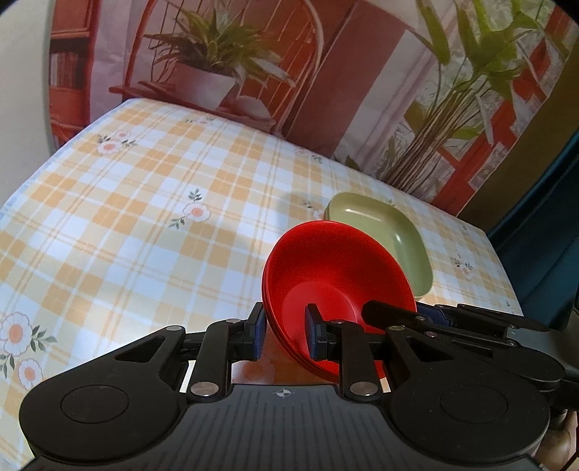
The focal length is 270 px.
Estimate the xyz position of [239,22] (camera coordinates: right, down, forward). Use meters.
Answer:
(-0.081, -0.401, 0.363)

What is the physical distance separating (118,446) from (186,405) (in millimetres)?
22

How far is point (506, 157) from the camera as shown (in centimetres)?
46.8

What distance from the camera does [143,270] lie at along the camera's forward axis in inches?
8.25

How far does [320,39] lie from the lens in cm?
37.9

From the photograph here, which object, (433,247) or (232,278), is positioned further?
(433,247)

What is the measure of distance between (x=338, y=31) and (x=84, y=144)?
451 mm

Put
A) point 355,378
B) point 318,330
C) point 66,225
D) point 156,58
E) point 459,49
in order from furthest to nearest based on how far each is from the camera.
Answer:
point 156,58
point 459,49
point 66,225
point 318,330
point 355,378

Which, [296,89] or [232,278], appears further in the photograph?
[296,89]

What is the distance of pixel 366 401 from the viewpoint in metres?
0.054

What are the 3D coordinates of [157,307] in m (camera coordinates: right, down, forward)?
(-0.101, 0.051, 0.194)

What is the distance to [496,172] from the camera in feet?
1.656

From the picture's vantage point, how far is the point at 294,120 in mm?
511

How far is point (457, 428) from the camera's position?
0.038m

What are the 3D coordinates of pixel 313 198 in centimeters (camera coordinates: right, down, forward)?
(4.0, -6.3, 36.9)

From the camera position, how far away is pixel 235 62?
0.422 meters

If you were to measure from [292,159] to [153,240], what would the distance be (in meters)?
0.266

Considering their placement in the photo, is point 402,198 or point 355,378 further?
point 402,198

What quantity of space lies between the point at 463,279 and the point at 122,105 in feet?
2.199

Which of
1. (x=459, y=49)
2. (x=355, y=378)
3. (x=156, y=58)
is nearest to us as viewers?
(x=355, y=378)

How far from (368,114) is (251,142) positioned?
0.823 feet

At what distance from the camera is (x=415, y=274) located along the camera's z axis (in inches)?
11.86

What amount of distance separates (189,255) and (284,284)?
101 millimetres
